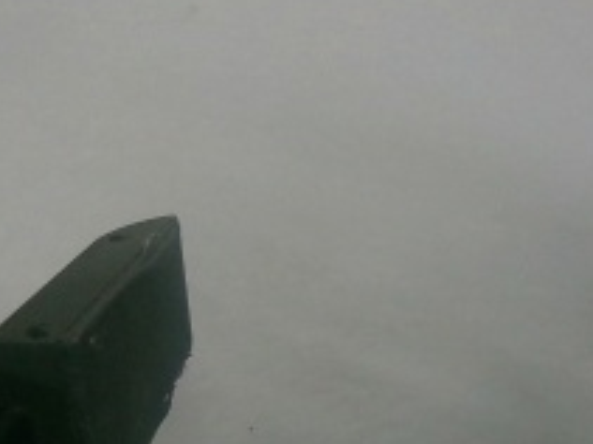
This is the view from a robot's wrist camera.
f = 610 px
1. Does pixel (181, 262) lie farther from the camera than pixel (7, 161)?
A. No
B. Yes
A. No
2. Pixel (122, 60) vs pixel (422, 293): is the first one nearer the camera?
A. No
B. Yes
A. No
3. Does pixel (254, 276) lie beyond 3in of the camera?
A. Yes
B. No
A. Yes
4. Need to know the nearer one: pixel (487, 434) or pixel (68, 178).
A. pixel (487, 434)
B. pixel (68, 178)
A. pixel (487, 434)
